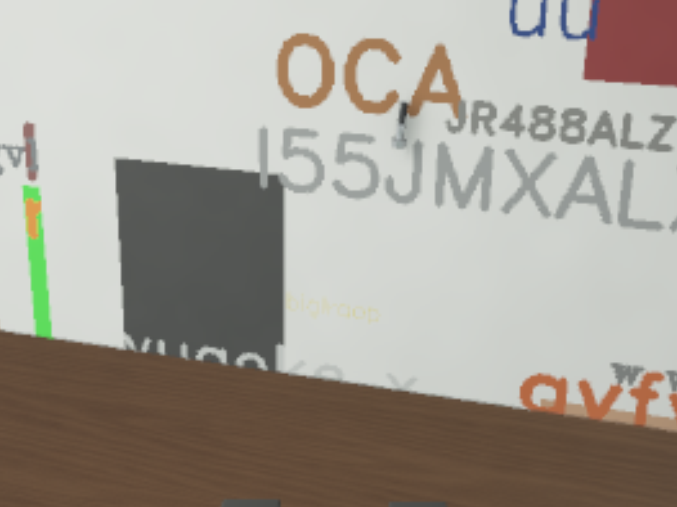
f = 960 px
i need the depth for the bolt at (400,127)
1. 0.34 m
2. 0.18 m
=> 1. 0.34 m
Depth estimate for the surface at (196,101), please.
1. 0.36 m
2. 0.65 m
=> 1. 0.36 m
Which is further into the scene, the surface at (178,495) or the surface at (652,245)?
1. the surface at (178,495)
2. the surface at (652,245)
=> 1. the surface at (178,495)
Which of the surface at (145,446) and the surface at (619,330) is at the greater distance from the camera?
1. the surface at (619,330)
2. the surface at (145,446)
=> 2. the surface at (145,446)
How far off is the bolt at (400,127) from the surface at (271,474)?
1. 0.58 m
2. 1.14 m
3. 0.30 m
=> 2. 1.14 m
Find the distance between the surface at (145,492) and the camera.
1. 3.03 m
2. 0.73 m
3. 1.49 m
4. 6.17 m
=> 3. 1.49 m
